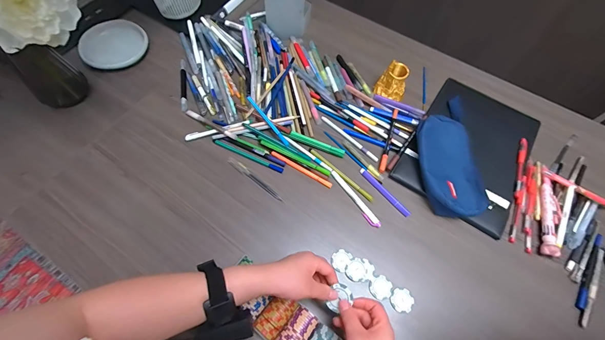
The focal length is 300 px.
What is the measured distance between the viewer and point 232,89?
69.3 centimetres

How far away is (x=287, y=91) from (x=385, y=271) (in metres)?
0.43

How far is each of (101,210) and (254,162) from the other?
0.974 ft

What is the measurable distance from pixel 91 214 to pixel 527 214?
830 millimetres

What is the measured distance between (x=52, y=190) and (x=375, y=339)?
0.63m

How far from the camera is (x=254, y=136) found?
63.1 cm

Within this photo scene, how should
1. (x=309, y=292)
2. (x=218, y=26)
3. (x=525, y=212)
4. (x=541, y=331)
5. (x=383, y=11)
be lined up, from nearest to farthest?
(x=309, y=292)
(x=541, y=331)
(x=525, y=212)
(x=218, y=26)
(x=383, y=11)

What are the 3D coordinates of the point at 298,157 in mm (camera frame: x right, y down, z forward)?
(-9, -25, 622)

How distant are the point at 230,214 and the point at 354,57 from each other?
0.55 meters

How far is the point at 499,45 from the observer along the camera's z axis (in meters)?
1.52

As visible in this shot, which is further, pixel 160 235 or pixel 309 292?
pixel 160 235

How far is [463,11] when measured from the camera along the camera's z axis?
1.55 meters

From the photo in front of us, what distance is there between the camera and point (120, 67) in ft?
2.36

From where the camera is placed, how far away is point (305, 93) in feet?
2.25

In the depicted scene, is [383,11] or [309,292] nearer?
[309,292]

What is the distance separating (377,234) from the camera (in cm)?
55.9

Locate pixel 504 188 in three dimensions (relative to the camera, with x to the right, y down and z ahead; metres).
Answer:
(0.407, 0.038, 0.605)

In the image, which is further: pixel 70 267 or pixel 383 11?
pixel 383 11

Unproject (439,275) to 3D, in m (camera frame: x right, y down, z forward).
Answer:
(0.241, 0.186, 0.527)

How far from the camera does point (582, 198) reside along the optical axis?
1.980ft

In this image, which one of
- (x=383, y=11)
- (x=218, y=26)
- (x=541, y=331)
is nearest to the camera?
(x=541, y=331)

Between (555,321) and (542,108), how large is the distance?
19.15 inches

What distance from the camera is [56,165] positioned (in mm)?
614
